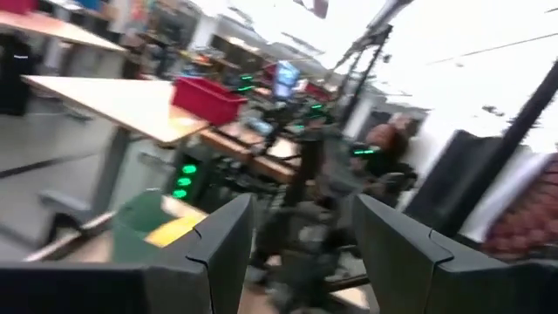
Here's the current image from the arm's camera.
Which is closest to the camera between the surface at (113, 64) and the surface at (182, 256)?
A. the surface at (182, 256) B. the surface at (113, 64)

A. the surface at (182, 256)

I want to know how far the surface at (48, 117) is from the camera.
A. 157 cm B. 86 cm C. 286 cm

C. 286 cm

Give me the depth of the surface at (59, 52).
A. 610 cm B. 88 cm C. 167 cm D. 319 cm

D. 319 cm

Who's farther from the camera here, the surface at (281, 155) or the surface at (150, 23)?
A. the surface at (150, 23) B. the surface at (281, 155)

A. the surface at (150, 23)

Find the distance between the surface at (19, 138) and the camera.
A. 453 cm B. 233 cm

B. 233 cm

